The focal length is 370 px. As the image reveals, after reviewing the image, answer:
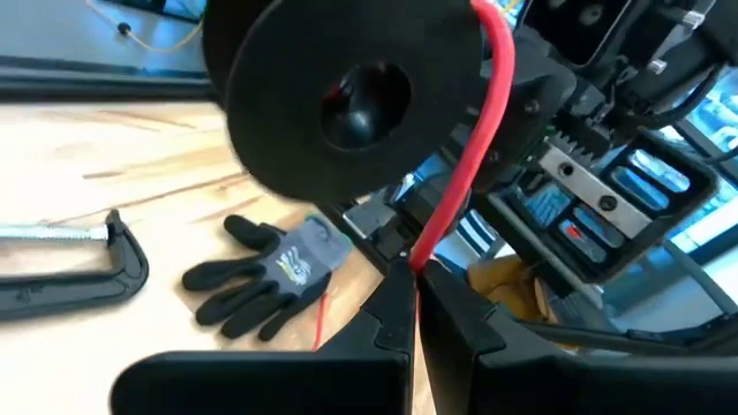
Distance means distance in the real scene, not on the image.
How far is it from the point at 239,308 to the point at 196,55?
261.5cm

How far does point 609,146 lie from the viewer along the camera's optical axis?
5.76 inches

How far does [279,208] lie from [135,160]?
180mm

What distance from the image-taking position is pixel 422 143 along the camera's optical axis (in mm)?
118

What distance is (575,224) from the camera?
0.505 ft

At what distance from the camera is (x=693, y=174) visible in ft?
0.405

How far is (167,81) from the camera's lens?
517mm

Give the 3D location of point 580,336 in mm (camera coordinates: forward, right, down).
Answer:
(491, 276, 165)

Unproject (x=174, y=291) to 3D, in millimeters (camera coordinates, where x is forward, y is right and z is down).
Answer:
(336, -179, 72)

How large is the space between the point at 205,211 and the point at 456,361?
1.363 feet

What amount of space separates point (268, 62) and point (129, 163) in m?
0.400

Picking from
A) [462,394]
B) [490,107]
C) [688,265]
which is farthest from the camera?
[688,265]

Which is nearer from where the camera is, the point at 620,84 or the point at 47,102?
the point at 620,84

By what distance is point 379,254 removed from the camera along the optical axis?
1.859 feet

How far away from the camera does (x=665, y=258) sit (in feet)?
3.891

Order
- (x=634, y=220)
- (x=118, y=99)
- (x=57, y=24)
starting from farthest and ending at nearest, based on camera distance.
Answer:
(x=57, y=24), (x=118, y=99), (x=634, y=220)

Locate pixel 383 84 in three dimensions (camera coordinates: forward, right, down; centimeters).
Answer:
(10.1, 0.3, -3.4)

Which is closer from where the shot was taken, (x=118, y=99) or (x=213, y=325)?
(x=213, y=325)

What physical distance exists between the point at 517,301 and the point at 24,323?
46.90 inches

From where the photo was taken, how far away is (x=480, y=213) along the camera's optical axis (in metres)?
0.898

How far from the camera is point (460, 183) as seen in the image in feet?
0.314

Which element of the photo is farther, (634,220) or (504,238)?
(504,238)

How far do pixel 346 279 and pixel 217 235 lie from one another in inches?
7.02
